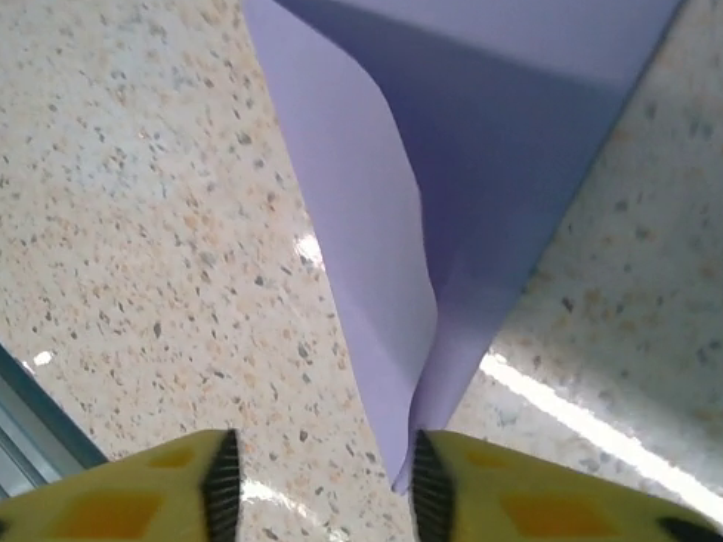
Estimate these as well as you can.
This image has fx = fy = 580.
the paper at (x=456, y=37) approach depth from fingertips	0.064 meters
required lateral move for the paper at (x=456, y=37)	right
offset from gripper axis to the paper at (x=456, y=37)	right 0.028 meters and up 0.057 meters
